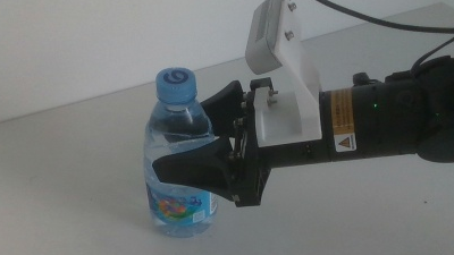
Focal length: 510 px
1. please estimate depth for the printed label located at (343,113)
approx. 34.7 cm
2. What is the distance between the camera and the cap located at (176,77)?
approx. 39.1 cm
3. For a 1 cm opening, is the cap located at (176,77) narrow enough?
no
